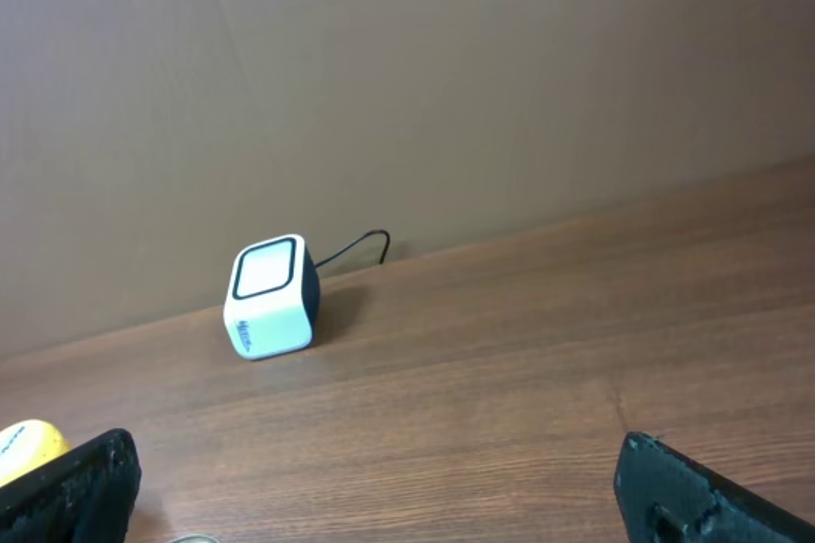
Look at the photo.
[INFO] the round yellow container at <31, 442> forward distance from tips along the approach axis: 186 millimetres
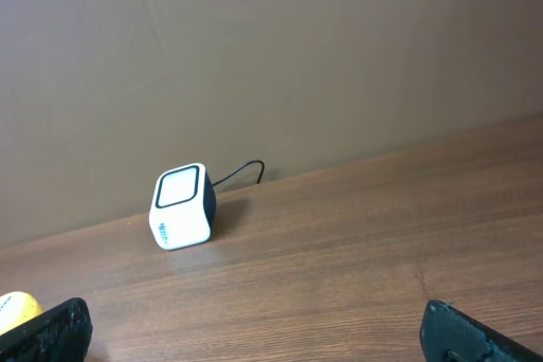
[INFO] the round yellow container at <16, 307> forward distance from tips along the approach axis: 186 millimetres
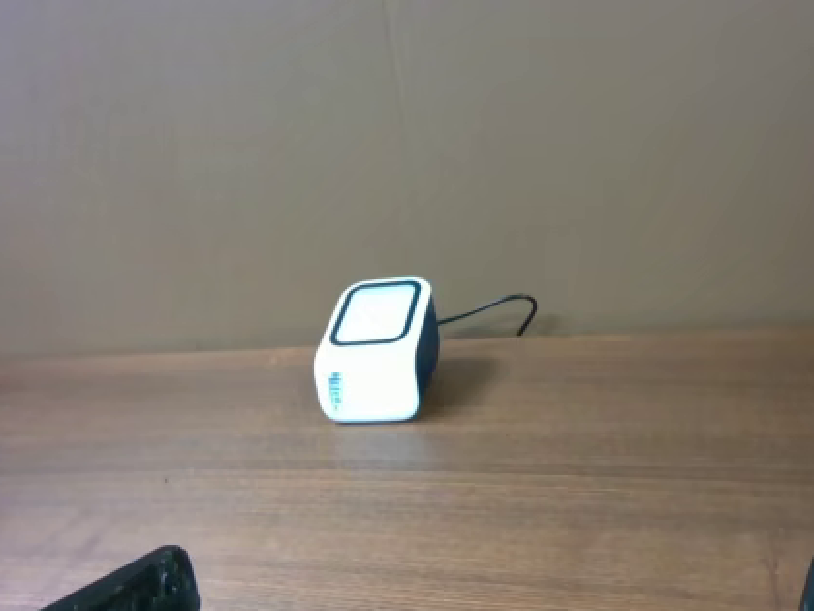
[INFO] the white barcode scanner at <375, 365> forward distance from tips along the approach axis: 385 millimetres
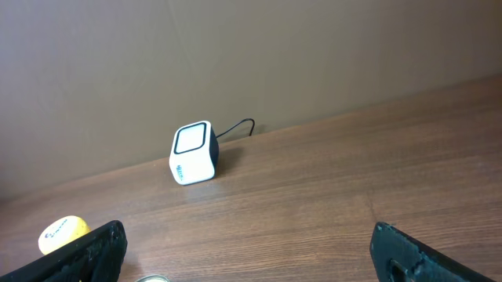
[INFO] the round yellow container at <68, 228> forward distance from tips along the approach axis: 184 millimetres
